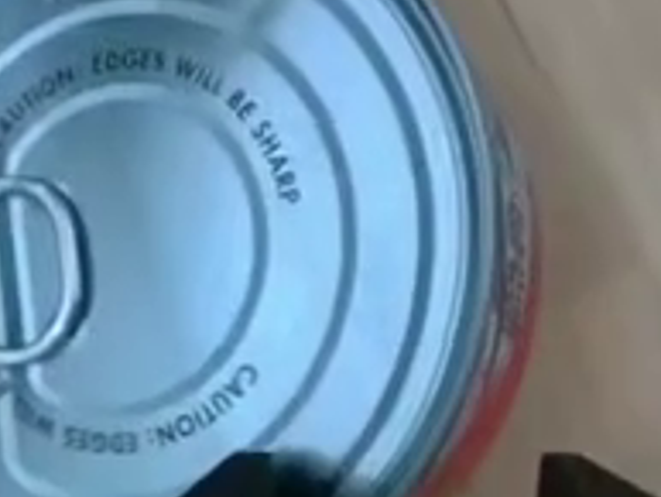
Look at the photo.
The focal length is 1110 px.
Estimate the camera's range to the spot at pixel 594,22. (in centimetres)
around 13 cm
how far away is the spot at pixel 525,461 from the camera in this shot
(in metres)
around 0.13 m
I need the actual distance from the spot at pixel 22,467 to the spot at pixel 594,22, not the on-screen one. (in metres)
around 0.08 m
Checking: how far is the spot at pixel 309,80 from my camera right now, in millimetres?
around 101 mm
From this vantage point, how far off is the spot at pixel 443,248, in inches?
around 4 in
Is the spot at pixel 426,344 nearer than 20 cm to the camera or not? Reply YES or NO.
YES
